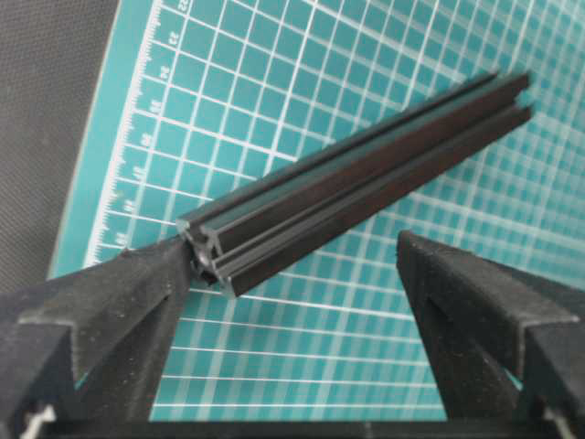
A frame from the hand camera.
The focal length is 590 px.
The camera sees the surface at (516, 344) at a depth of 0.086 m.
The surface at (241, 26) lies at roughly 0.176 m from the camera.
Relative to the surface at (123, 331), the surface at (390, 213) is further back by 0.117 m.
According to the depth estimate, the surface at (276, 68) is 0.186 m from the camera.
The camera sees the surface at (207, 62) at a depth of 0.174 m.
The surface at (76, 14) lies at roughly 0.152 m from the camera.
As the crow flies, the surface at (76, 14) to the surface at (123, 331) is 0.090 m.
